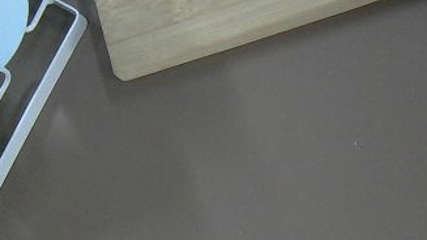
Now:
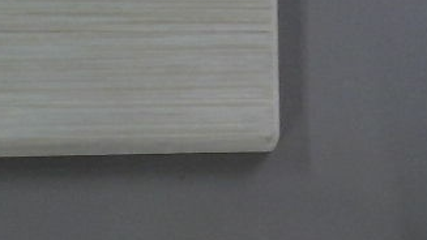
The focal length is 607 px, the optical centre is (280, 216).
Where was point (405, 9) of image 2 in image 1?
out of view
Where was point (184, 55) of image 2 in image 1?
out of view
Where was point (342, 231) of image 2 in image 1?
out of view
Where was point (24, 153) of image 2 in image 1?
out of view
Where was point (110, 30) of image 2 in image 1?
out of view
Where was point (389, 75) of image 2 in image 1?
out of view
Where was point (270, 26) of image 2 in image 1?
out of view
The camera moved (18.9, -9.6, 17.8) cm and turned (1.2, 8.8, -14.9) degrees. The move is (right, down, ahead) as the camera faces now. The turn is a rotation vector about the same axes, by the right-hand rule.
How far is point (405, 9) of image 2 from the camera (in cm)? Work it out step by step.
In image 1: out of view, so can't triangulate
Depth ≈ 24.1 cm
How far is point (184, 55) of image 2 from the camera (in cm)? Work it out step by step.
In image 1: out of view, so can't triangulate
Depth ≈ 21.6 cm
